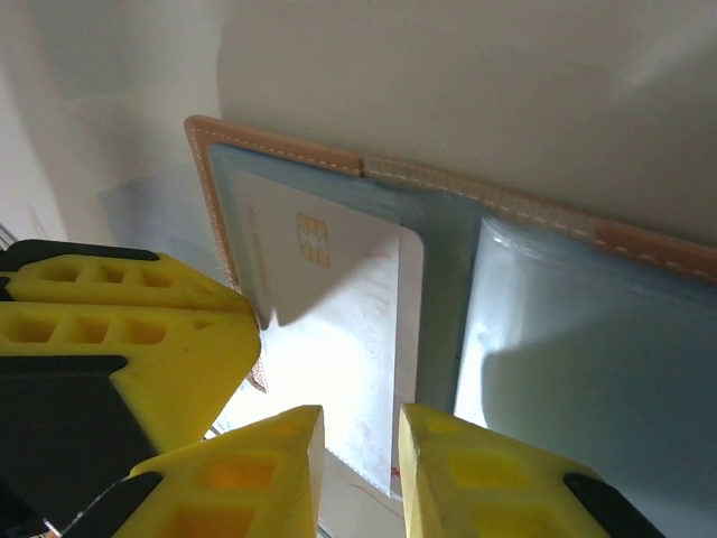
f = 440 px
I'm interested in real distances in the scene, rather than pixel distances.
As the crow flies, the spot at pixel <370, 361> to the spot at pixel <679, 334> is 2.4 inches.
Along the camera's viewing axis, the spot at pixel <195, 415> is 4.4 inches out.
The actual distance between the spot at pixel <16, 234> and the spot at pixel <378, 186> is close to 18.5 inches.
